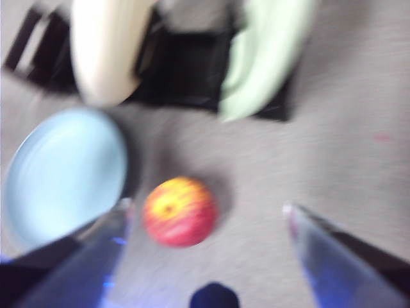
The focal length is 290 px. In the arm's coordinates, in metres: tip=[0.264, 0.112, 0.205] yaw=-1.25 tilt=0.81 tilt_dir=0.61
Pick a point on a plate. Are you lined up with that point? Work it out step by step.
Plate: pixel (64, 174)
Going straight down, the gripper lands at: (261, 246)
Offset right in the picture ~ -0.272 m
Offset up in the picture ~ 0.103 m
Picture right, in the arm's axes = (cos(yaw), sin(yaw)) = (cos(-1.25), sin(-1.25)) = (0.315, -0.949)
Picture up, in the arm's axes = (-sin(yaw), cos(yaw)) = (0.949, 0.315)
Move = offset right * picture right + offset up * picture up = -0.272 * (0.315, -0.949) + 0.103 * (0.949, 0.315) = (0.012, 0.291) m
New position = tip + move = (0.264, 0.112) + (0.012, 0.291) = (0.276, 0.403) m
Length of the move = sqrt(0.012**2 + 0.291**2) = 0.291 m
Lined up (within 0.02 m)? 0.291 >= 0.02, so no
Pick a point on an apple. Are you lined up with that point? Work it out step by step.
Apple: pixel (180, 212)
Going straight down, the gripper lands at: (261, 246)
Offset right in the picture ~ -0.068 m
Offset up in the picture ~ 0.026 m
Picture right, in the arm's axes = (cos(yaw), sin(yaw)) = (cos(-1.25), sin(-1.25)) = (0.315, -0.949)
Picture up, in the arm's axes = (-sin(yaw), cos(yaw)) = (0.949, 0.315)
Move = offset right * picture right + offset up * picture up = -0.068 * (0.315, -0.949) + 0.026 * (0.949, 0.315) = (0.003, 0.073) m
New position = tip + move = (0.264, 0.112) + (0.003, 0.073) = (0.267, 0.185) m
Length of the move = sqrt(0.003**2 + 0.073**2) = 0.073 m
Lined up (within 0.02 m)? 0.073 >= 0.02, so no
